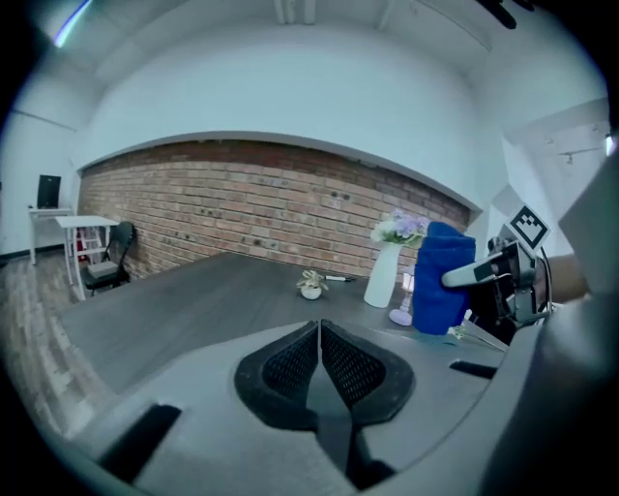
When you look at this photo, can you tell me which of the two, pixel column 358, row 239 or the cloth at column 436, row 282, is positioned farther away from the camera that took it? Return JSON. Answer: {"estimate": "pixel column 358, row 239"}
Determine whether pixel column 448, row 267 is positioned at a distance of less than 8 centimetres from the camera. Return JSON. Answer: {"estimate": false}
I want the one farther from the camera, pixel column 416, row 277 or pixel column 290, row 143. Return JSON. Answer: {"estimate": "pixel column 290, row 143"}
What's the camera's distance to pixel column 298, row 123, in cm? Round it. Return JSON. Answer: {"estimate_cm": 60}
